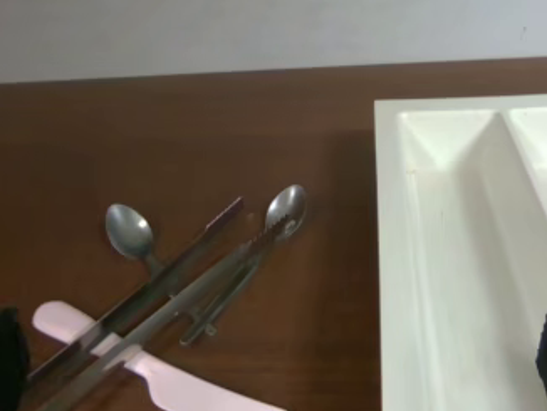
**Question:** wrist cam: the white plastic utensil at (187, 395) above or below the jaws' center line, how far
In inches, please. No need to be exact.
**Answer:** Down 6 inches.

**Question:** Is the white plastic utensil at (187, 395) leftward or rightward of the gripper?
**Answer:** Left.

**Question:** Does the TCP fall short of the white plastic utensil at (187, 395) after 6.8 inches along its heading? Write 1 for yes and 0 for no.
**Answer:** 0

